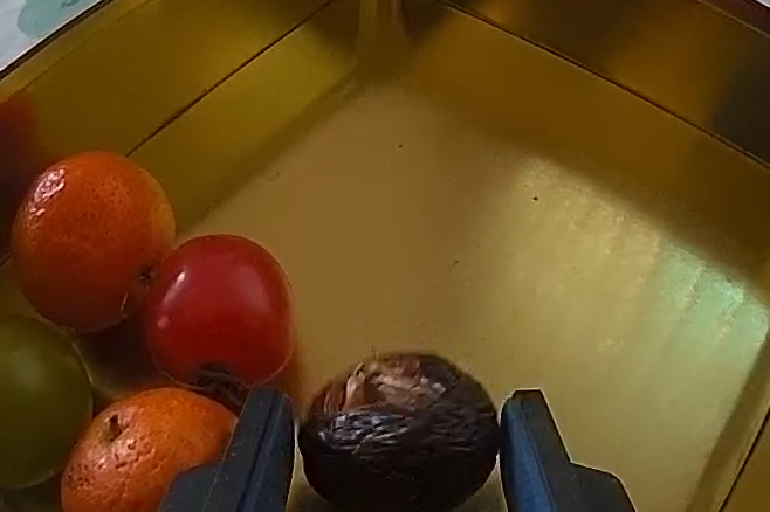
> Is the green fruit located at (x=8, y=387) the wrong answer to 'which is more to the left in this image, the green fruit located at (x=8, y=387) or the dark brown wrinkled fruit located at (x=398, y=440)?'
no
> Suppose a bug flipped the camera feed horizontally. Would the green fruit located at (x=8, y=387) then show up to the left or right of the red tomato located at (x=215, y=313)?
right
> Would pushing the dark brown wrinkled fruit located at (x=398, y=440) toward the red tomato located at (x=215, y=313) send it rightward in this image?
no
